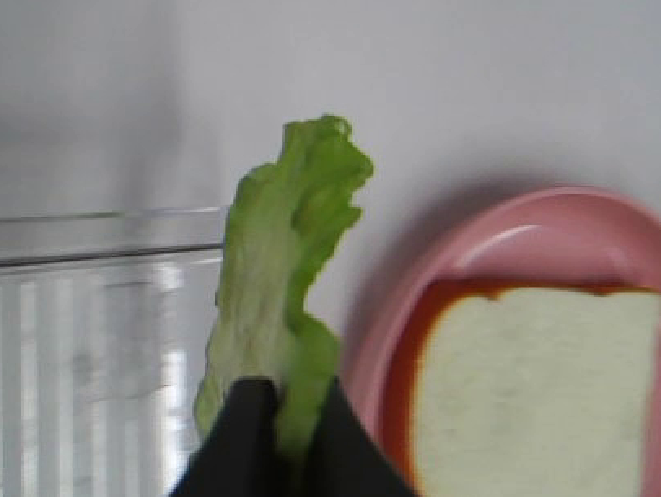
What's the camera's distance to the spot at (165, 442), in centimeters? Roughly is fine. 28 centimeters.
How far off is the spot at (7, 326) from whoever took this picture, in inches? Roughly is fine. 10 inches.
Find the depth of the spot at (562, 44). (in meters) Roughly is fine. 0.38 meters.
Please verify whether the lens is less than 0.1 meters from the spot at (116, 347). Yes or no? No.
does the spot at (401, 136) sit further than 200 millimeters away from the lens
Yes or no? Yes.
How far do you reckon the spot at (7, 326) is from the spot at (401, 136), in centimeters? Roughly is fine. 17 centimeters.
